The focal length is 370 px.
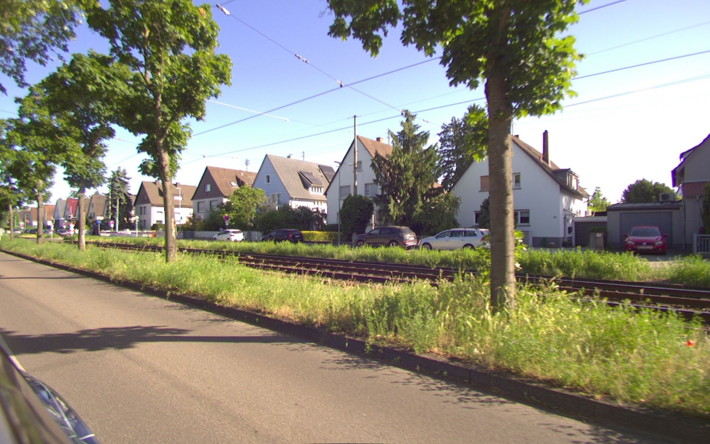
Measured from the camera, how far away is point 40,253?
765 inches

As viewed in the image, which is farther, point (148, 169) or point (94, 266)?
point (94, 266)

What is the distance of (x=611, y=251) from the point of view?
2225cm

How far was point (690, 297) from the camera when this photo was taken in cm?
848

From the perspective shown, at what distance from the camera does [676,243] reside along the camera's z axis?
71.1 ft

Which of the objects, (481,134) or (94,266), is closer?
(481,134)

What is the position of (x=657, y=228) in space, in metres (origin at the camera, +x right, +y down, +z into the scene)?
(16.94, 0.43, 20.27)

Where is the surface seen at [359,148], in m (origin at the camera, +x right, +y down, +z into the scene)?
(1.12, -7.42, 38.97)

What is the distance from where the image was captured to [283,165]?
5067cm

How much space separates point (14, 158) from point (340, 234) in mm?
22786

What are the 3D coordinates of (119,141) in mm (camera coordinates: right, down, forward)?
(-11270, -3787, 18062)

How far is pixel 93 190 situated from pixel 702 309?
898 inches

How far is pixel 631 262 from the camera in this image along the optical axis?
1040 centimetres

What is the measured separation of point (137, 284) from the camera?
30.3ft

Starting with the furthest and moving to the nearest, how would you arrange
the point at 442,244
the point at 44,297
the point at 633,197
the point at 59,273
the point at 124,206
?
the point at 124,206 → the point at 633,197 → the point at 442,244 → the point at 59,273 → the point at 44,297

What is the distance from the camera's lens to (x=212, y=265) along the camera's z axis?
11036mm

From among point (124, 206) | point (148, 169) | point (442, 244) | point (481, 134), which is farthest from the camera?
point (124, 206)

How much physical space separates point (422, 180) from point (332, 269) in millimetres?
16100

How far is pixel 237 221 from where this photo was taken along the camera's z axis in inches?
1730

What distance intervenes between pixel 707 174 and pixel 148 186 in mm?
85674

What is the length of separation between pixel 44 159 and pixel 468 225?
30.4m

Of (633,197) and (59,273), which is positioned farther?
(633,197)

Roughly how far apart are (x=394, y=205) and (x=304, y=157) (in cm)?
3015
